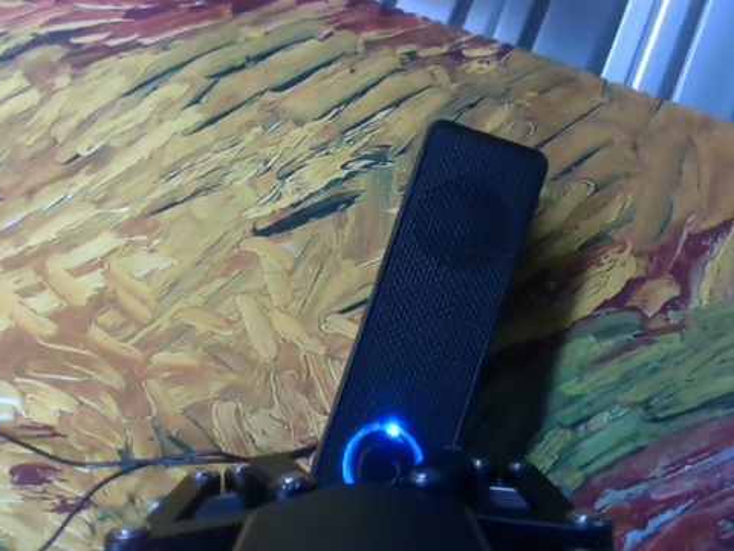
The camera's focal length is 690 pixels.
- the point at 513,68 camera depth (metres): 0.38
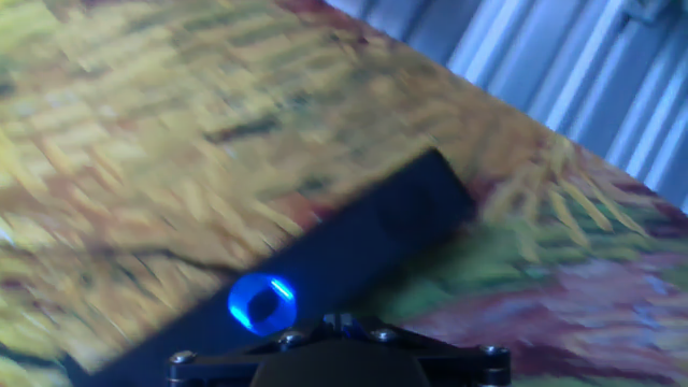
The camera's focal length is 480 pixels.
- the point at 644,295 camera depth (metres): 0.40
